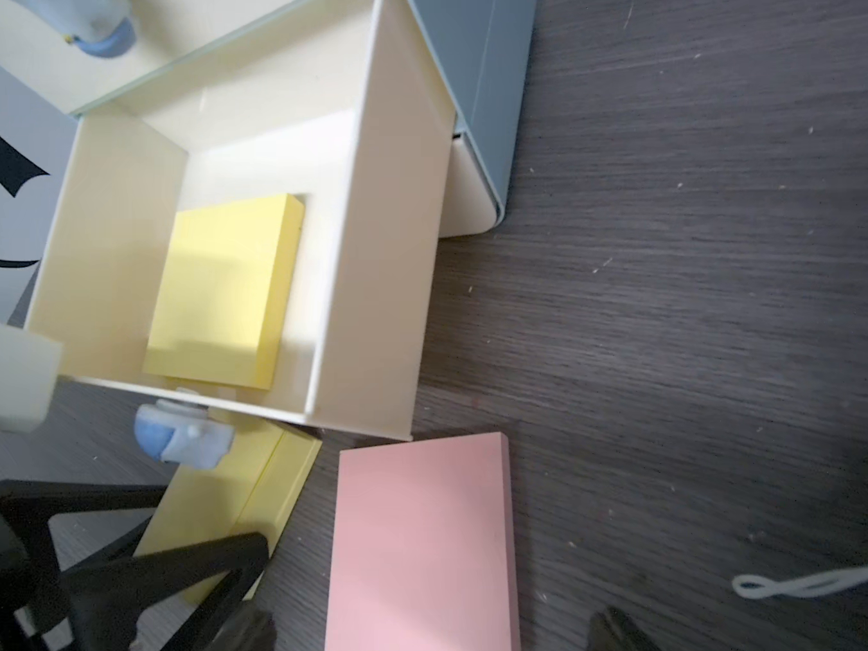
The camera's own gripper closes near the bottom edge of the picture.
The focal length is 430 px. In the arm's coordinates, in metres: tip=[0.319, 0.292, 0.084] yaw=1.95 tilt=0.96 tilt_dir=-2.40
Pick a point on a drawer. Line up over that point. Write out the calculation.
Drawer: at (313, 111)
Where the gripper would land: (531, 610)
Gap right in the image ≈ -0.059 m
Gap up in the image ≈ 0.183 m
Image right, in the arm's axes = (cos(yaw), sin(yaw)) = (cos(1.95), sin(1.95)) = (-0.370, 0.929)
Image up, in the arm's axes = (-sin(yaw), cos(yaw)) = (-0.929, -0.370)
Move = gap right × image right + gap up × image up = -0.059 × (-0.370, 0.929) + 0.183 × (-0.929, -0.370) = (-0.148, -0.123) m
New position = tip + move = (0.319, 0.292) + (-0.148, -0.123) = (0.171, 0.169) m
Length of the move = √((-0.148)² + (-0.123)²) = 0.192 m
Lined up before moving (within 0.02 m)? 0.192 ≥ 0.02, so no
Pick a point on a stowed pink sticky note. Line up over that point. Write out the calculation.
Stowed pink sticky note: at (420, 579)
Where the gripper would land: (531, 610)
Gap right in the image ≈ -0.039 m
Gap up in the image ≈ 0.009 m
Image right, in the arm's axes = (cos(yaw), sin(yaw)) = (cos(1.95), sin(1.95)) = (-0.370, 0.929)
Image up, in the arm's axes = (-sin(yaw), cos(yaw)) = (-0.929, -0.370)
Move = gap right × image right + gap up × image up = -0.039 × (-0.370, 0.929) + 0.009 × (-0.929, -0.370) = (0.006, -0.040) m
New position = tip + move = (0.319, 0.292) + (0.006, -0.040) = (0.325, 0.252) m
Length of the move = √(0.006² + (-0.040)²) = 0.040 m
Lined up before moving (within 0.02 m)? 0.040 ≥ 0.02, so no
